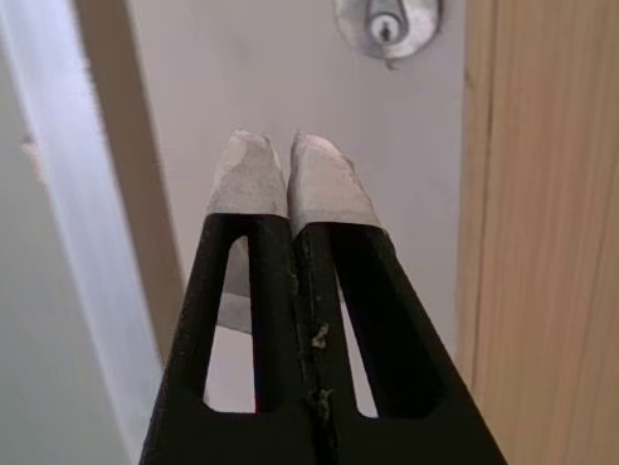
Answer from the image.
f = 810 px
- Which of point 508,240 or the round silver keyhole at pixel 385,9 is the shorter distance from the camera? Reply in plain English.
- Looks like point 508,240.
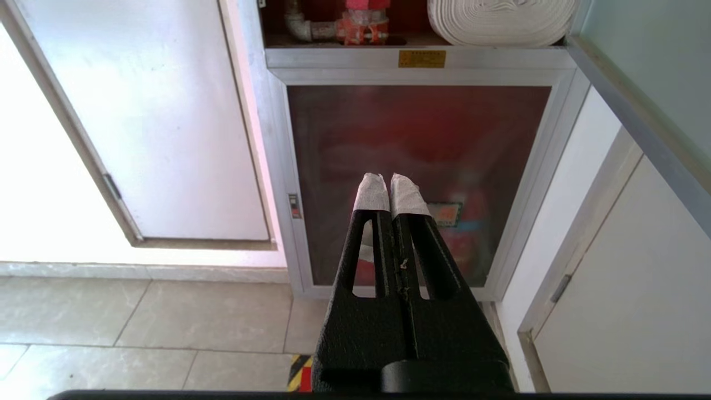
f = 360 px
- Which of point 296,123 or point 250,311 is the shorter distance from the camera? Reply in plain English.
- Looks like point 296,123.
